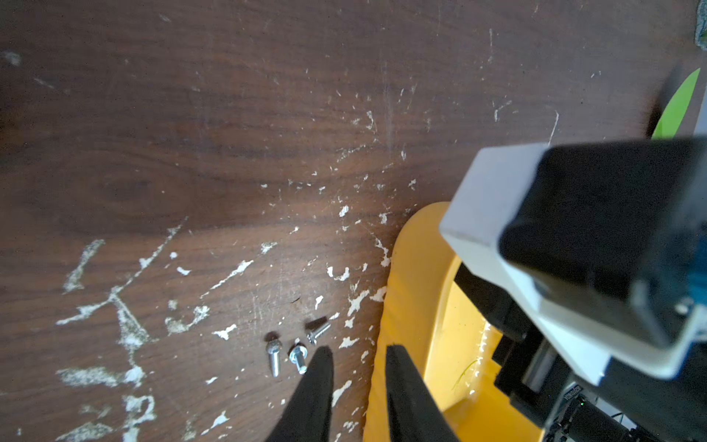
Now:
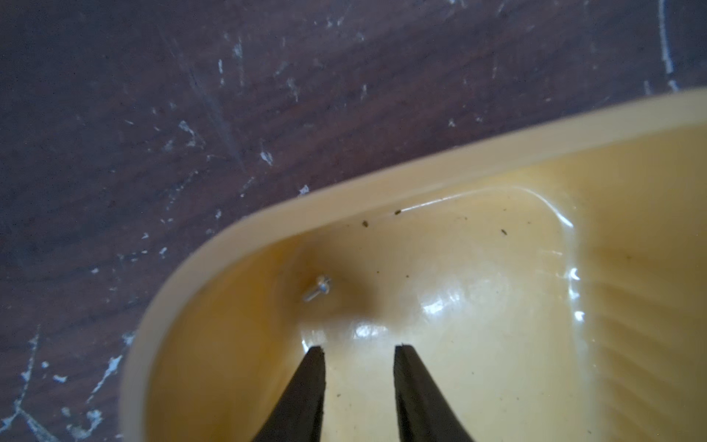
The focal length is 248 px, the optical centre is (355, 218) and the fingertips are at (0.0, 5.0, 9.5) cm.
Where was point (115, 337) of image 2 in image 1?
[255, 243]
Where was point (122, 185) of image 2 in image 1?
[315, 132]
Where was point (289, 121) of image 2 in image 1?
[420, 141]
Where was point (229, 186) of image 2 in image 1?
[379, 163]
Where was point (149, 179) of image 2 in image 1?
[335, 137]
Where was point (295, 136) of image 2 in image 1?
[420, 150]
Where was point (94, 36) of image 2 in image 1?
[342, 29]
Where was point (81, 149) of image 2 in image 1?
[297, 93]
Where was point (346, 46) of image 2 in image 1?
[456, 116]
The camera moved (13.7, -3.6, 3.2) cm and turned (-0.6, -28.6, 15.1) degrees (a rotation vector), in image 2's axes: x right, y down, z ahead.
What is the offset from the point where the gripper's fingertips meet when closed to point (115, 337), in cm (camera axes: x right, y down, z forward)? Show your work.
In image 1: (255, 243)
Lens distortion: small
With the camera's turn undone = (255, 243) rotated by (0.6, 28.6, -15.1) degrees = (391, 247)
Parallax in x = 391 - 115 = 276 px
Pixels from centre = 391 - 355 = 36 px
Depth = (focal length * move right - pixels from centre * move ahead) / parallax = (248 * 13.7 - 36 * 3.2) / 276 = (3397.6 - 115.2) / 276 = 3282.4 / 276 = 11.9 cm
Right of the camera ~ -11.6 cm
Down from the camera ~ 5.4 cm
From the fingertips = (right, down, depth) - fingertips = (-11.6, 5.4, 11.9) - (0.0, 5.0, 9.5) = (-11.6, 0.4, 2.4) cm
Between the fingers? no
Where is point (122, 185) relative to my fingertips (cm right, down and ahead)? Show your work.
In image 1: (315, 132)
Lens distortion: small
With the camera's turn undone = (315, 132) rotated by (0.6, 28.6, -15.1) degrees = (418, 124)
Parallax in x = 418 - 122 = 296 px
Pixels from centre = 418 - 355 = 63 px
Depth = (focal length * move right - pixels from centre * move ahead) / parallax = (248 * 13.7 - 63 * 3.2) / 296 = (3397.6 - 201.6) / 296 = 3196 / 296 = 10.8 cm
Right of the camera = (x - centre x) * depth / focal length = (122 - 355) * 10.8 / 248 = -10.1 cm
Down from the camera = (y - centre y) * depth / focal length = (185 - 218) * 10.8 / 248 = -1.4 cm
From the fingertips = (right, down, depth) - fingertips = (-10.1, -1.4, 10.8) - (0.0, 5.0, 9.5) = (-10.1, -6.4, 1.3) cm
Between the fingers? no
